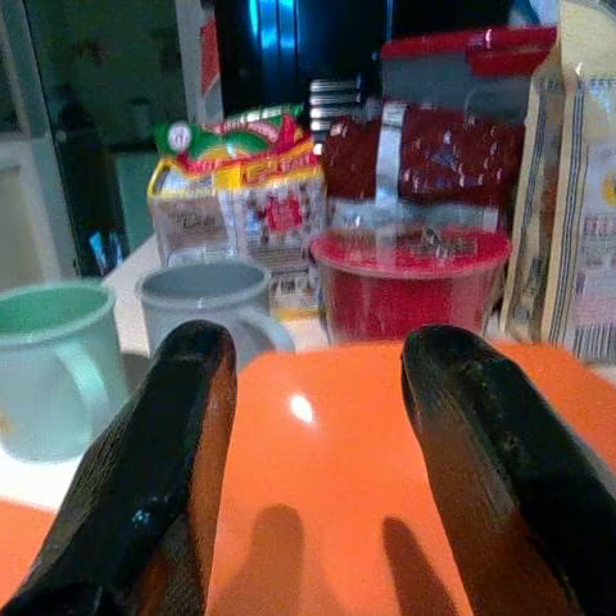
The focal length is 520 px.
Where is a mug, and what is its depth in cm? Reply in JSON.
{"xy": [42, 340], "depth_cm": 25.7}
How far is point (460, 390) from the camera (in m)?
0.073
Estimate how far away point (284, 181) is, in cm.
39.9
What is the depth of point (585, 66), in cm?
28.2
